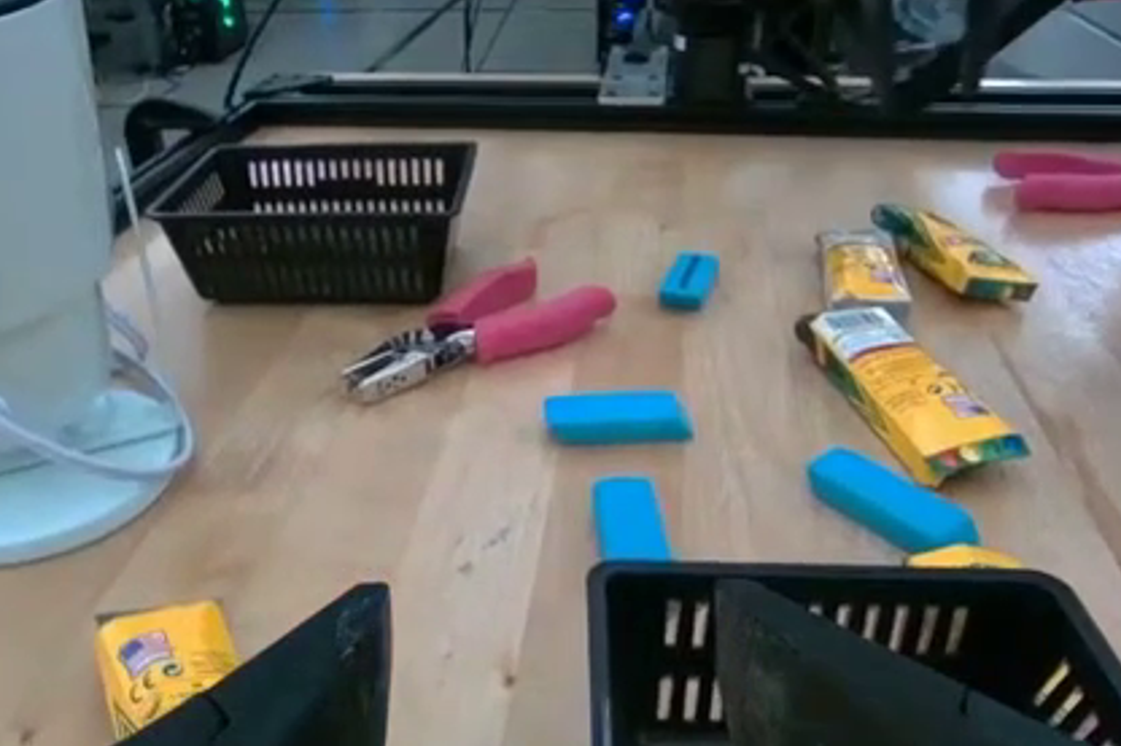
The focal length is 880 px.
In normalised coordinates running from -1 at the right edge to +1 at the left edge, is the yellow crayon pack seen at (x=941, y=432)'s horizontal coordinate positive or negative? negative
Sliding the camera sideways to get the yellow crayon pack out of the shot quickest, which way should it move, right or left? left
